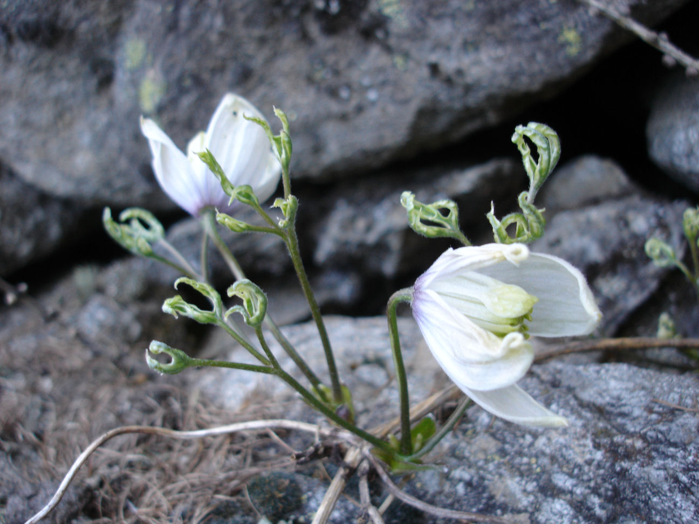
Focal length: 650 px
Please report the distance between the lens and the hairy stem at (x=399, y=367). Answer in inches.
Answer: 6.0 inches
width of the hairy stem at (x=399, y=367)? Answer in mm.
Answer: 2 millimeters
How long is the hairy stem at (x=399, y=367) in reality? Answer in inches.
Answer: 1.5 inches
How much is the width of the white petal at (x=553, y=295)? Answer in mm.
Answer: 17 millimeters
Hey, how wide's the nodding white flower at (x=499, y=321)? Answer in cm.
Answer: 3.7 centimeters
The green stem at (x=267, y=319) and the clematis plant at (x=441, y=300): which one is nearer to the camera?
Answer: The clematis plant
